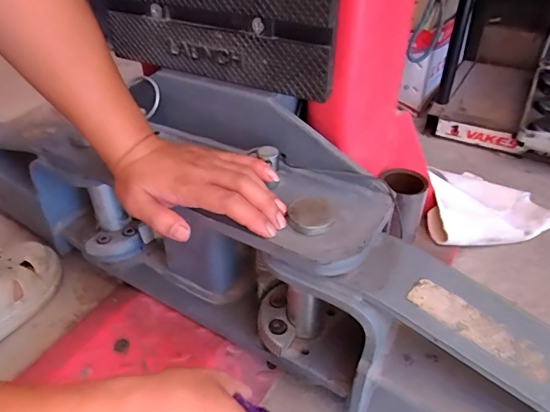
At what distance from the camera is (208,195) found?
39.0cm

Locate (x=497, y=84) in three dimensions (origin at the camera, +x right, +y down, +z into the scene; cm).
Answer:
(50.4, -27.9, 107.3)

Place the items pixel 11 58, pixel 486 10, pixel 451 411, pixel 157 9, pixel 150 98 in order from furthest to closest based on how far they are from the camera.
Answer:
1. pixel 486 10
2. pixel 150 98
3. pixel 157 9
4. pixel 451 411
5. pixel 11 58

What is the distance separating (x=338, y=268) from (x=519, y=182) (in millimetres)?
648

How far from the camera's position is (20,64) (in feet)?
1.155

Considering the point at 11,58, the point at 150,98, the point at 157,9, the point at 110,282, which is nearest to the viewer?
the point at 11,58

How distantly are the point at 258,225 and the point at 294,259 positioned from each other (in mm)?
42

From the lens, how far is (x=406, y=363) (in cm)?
42.7

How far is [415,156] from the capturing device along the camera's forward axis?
2.151 feet

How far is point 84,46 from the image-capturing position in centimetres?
35.9

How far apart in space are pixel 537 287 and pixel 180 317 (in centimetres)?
48.6

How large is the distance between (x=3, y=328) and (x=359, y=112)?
520mm

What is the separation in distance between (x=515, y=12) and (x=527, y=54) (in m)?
0.102

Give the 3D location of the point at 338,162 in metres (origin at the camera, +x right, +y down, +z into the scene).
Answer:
(0.061, -0.042, 0.442)

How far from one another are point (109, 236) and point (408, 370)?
39.7 centimetres

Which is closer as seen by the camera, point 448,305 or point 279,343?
point 448,305

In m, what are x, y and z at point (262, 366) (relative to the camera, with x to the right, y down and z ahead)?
(-0.015, 0.190, 0.529)

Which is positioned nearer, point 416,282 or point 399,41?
point 416,282

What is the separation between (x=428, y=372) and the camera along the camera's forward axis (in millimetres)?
421

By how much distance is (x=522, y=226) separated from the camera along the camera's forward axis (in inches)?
29.30

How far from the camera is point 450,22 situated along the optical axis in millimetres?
934

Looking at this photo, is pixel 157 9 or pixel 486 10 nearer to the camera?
pixel 157 9

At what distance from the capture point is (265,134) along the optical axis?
0.465 metres
